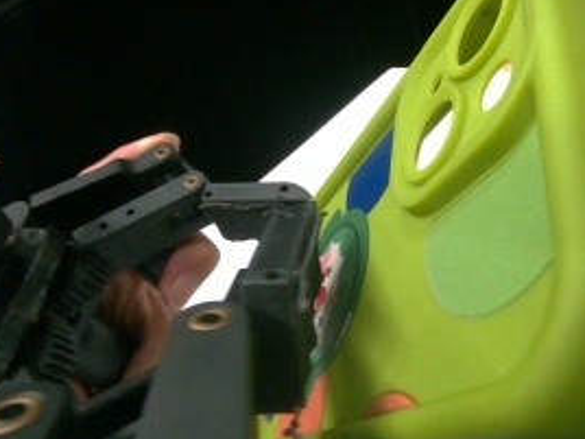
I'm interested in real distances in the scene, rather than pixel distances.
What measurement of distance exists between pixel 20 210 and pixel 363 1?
1.259m

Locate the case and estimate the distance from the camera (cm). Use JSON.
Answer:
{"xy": [538, 228], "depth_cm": 4.7}

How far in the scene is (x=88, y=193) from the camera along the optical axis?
7.03 inches

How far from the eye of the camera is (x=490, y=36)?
6.6 centimetres

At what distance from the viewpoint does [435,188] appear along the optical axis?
0.068 m

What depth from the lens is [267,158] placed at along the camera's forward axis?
1200 millimetres

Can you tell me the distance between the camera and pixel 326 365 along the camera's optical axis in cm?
10.0

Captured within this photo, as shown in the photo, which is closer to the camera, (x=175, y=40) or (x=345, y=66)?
(x=175, y=40)

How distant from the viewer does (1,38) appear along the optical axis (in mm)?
871

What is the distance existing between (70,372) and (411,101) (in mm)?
135

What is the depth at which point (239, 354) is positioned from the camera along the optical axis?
0.075m

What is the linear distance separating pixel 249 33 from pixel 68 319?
103.7 centimetres

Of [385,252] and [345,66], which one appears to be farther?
[345,66]

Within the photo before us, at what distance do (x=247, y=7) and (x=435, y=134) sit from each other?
1.114 m

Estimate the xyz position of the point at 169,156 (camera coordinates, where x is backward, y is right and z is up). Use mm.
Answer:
(-182, -45, 24)

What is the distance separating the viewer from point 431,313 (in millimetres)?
62

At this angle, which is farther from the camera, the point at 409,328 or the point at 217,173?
the point at 217,173

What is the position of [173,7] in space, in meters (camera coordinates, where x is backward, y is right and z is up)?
(-0.996, -0.240, 0.433)
